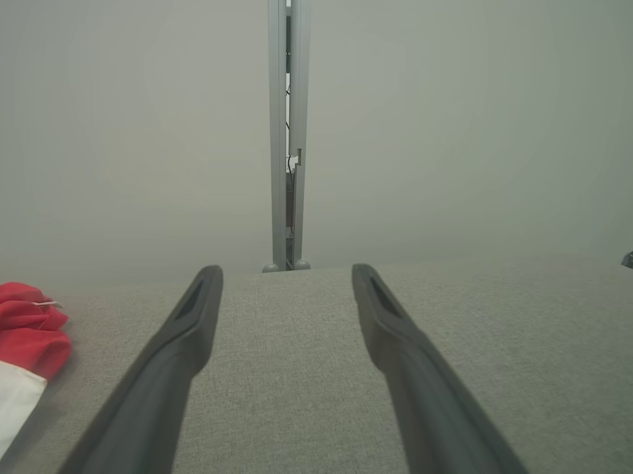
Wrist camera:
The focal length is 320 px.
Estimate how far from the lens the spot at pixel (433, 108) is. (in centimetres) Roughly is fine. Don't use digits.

sixty-nine centimetres

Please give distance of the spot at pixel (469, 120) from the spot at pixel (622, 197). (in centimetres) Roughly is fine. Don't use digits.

fifty-two centimetres

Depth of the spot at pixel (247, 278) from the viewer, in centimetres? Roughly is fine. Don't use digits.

forty-four centimetres

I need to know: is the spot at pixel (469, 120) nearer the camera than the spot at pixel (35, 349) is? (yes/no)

no

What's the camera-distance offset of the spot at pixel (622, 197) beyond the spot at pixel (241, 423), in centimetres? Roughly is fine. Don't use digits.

sixty-six centimetres

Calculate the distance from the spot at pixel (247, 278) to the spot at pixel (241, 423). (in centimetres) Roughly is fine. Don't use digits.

twenty-four centimetres

